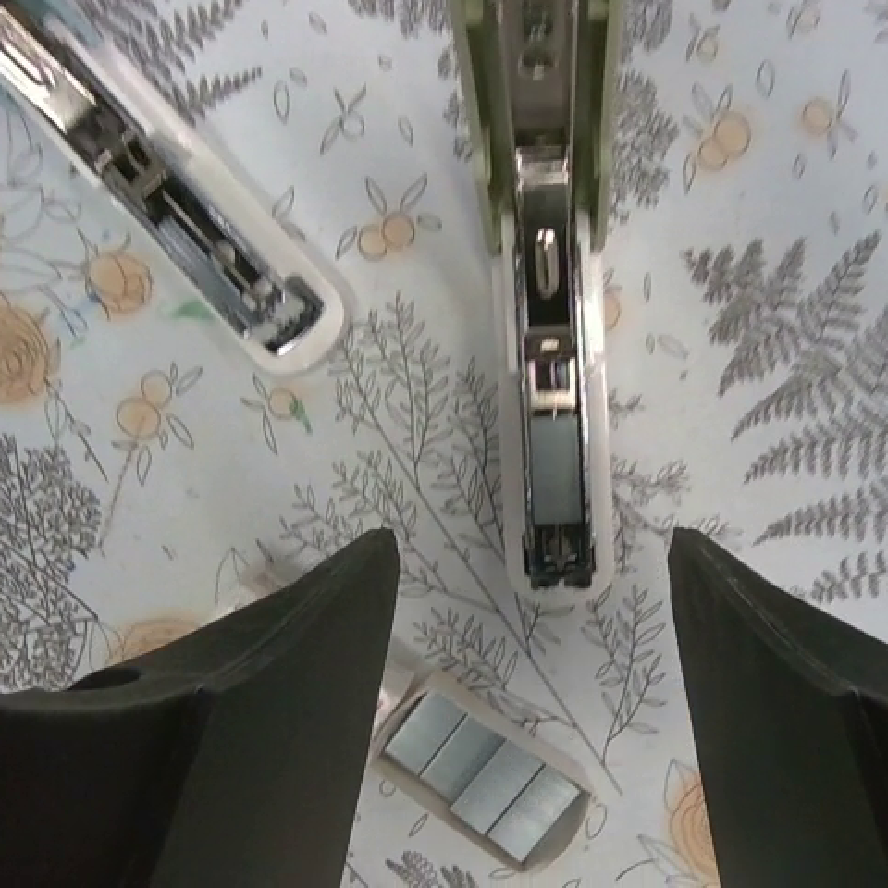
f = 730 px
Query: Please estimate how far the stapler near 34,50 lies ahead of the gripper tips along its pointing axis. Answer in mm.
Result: 94 mm.
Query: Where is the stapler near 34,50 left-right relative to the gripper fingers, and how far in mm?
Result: Something like 114 mm left.
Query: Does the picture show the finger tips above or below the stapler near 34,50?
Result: In the picture, the finger tips are below the stapler near 34,50.
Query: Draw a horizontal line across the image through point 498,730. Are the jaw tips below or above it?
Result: The jaw tips appear above point 498,730 in the image.
